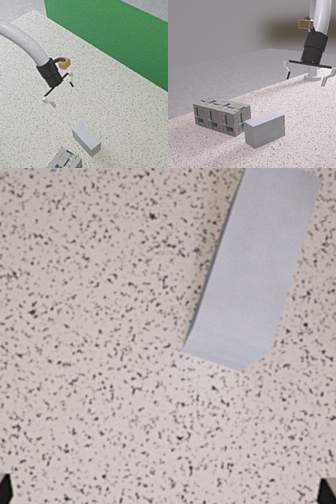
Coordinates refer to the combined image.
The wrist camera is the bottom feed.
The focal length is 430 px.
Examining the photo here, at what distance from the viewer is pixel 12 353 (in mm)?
296

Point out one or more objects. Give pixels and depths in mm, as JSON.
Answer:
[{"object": "block", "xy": [252, 264], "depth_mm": 255}]

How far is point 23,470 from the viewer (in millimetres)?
276

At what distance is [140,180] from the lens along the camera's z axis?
0.338m

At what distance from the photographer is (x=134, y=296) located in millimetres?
314

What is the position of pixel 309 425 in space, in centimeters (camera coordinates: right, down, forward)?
(10.1, 6.4, 30.0)

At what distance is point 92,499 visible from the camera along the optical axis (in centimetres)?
27.4

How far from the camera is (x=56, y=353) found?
29.8 cm

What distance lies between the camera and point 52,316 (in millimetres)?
305

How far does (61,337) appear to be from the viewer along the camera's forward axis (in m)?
0.302
